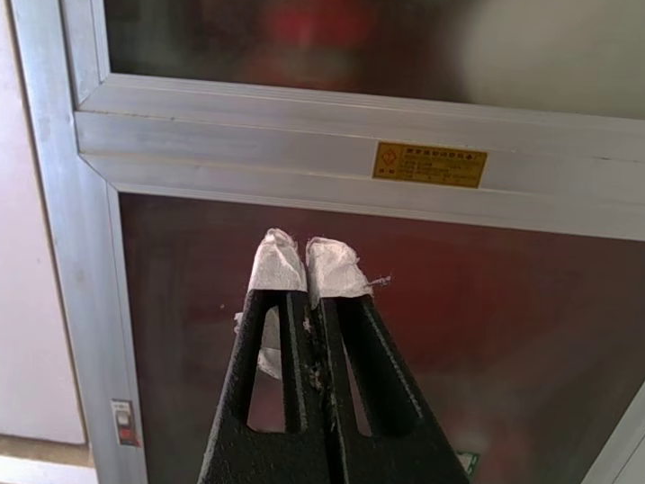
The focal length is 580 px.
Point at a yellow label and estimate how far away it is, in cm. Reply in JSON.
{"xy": [445, 165], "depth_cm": 50.6}
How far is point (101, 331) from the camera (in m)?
0.66
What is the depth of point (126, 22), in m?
0.48
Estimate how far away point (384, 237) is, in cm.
55.2
